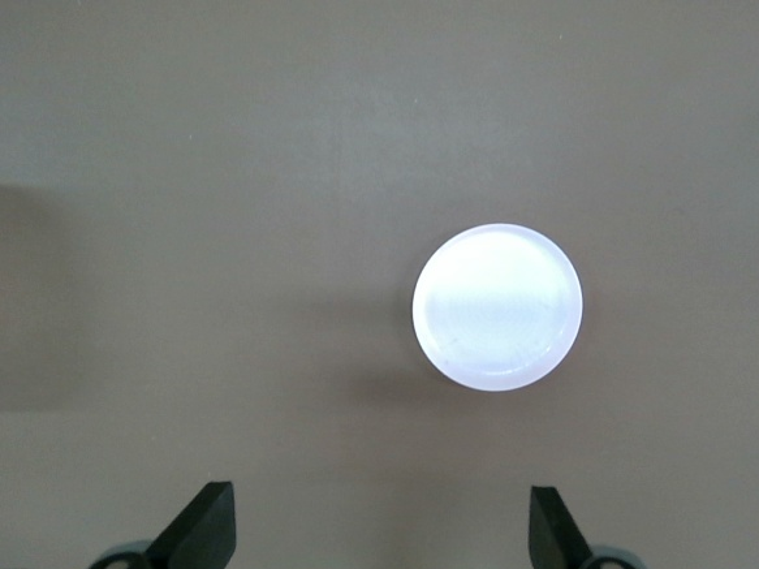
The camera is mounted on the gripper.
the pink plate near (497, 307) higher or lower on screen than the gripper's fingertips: higher
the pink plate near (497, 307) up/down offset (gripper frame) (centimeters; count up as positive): +2.1
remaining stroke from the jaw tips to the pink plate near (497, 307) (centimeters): 40.3
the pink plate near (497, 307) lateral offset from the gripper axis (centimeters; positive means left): -10.1
